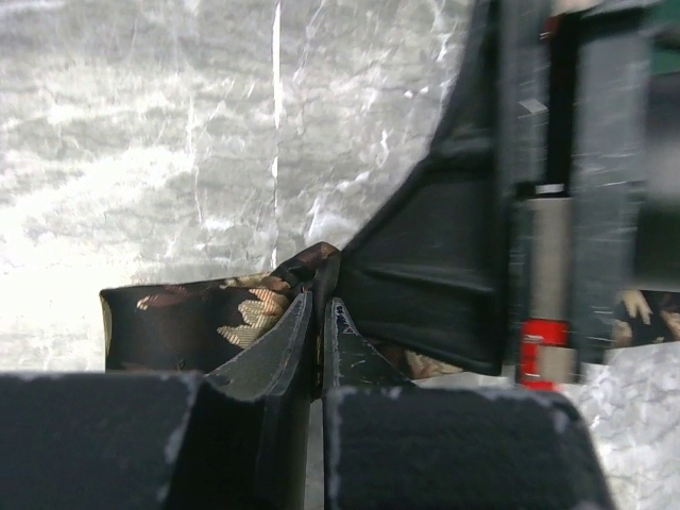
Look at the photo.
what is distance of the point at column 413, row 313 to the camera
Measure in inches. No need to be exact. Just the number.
5

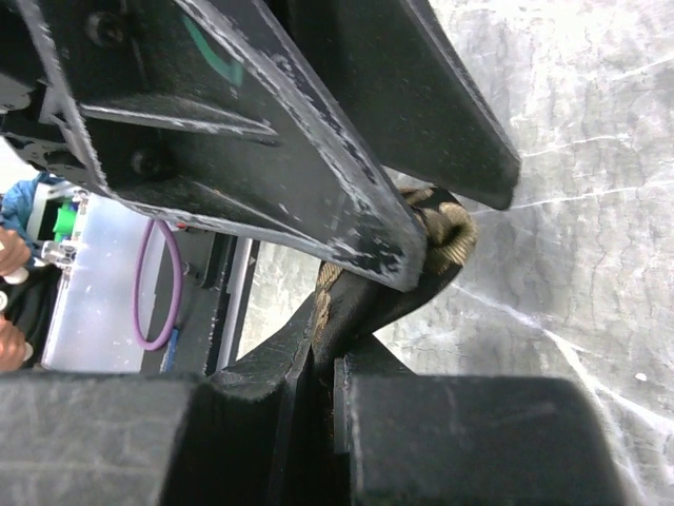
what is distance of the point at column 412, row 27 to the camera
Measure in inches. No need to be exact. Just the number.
4

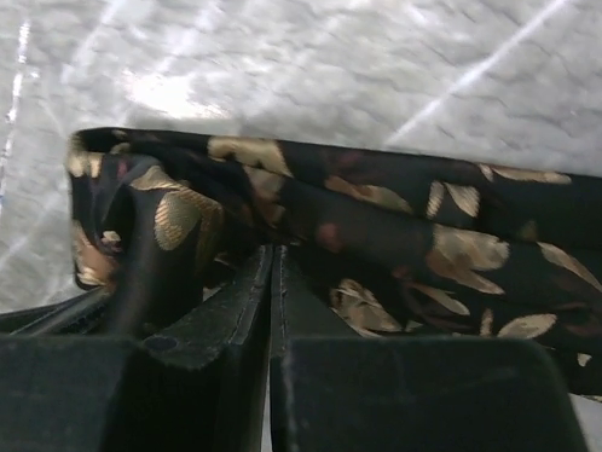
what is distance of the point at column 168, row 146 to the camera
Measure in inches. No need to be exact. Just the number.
7

